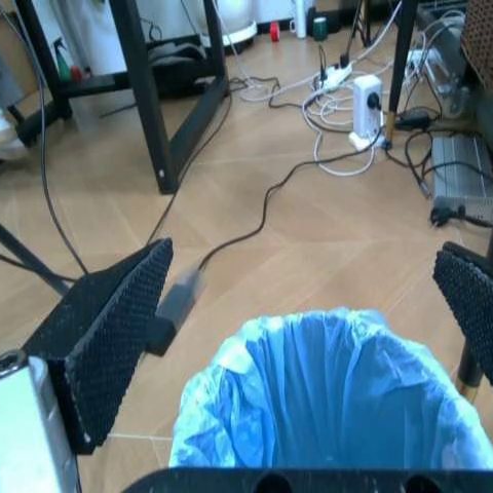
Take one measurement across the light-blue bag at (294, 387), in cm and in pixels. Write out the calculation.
True size ≈ 22.3 cm
Endpoints: (185, 387), (454, 389)
Size in the image = √((454 - 185)² + (389 - 387)²) = 269 px
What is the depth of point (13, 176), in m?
1.33
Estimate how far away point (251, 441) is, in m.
0.34
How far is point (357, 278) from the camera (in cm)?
70.4
